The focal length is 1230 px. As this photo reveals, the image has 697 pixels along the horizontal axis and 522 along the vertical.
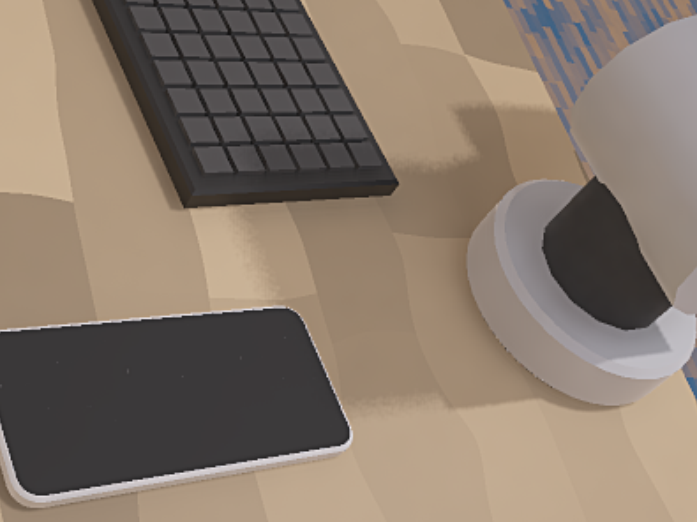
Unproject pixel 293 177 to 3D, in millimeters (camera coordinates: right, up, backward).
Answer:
(-28, 43, -628)

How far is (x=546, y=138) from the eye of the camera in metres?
0.78

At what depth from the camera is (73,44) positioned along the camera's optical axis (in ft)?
2.06

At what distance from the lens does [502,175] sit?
738 millimetres

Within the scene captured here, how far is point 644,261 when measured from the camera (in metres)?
0.61

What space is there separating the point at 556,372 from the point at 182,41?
25.9 cm

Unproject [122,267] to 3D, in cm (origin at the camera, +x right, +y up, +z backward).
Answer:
(-10.3, -0.3, -55.8)

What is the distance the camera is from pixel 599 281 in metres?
0.63

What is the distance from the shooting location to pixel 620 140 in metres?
0.59

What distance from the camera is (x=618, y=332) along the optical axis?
2.112ft

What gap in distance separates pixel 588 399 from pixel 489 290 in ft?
0.25

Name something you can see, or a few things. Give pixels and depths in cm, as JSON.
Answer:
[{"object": "phone", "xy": [154, 402], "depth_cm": 51.2}]

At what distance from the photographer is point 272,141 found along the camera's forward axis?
0.63 m
